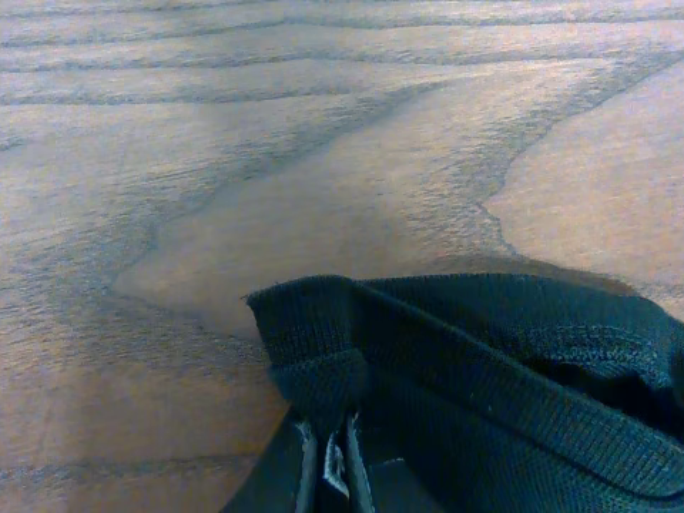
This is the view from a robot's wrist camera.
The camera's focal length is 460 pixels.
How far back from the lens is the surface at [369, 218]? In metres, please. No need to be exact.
0.12 metres
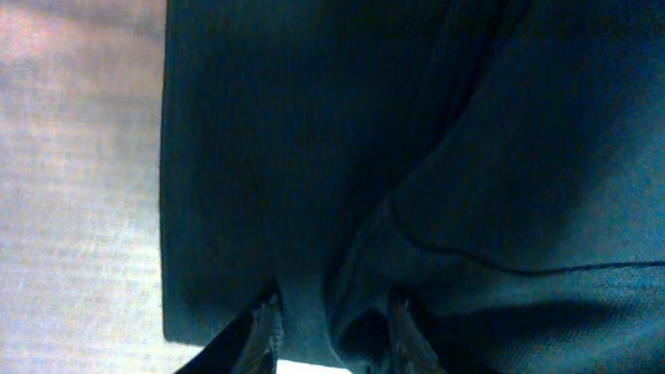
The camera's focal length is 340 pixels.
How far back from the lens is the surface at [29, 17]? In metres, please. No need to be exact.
0.07 metres
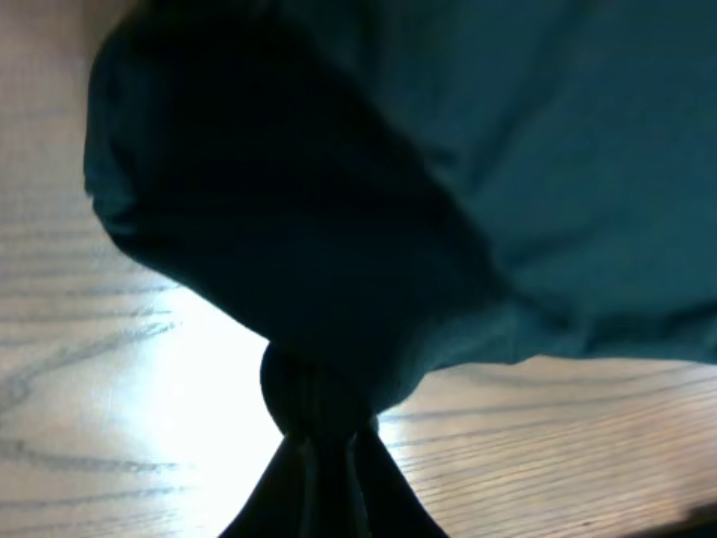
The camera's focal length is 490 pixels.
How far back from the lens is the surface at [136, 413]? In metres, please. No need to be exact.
0.20 metres
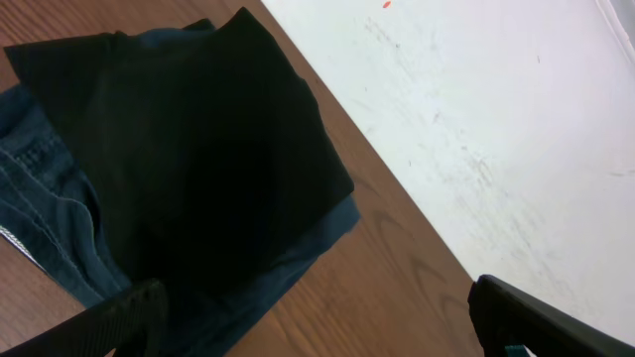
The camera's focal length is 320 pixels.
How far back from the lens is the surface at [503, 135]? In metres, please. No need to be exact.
0.47 metres
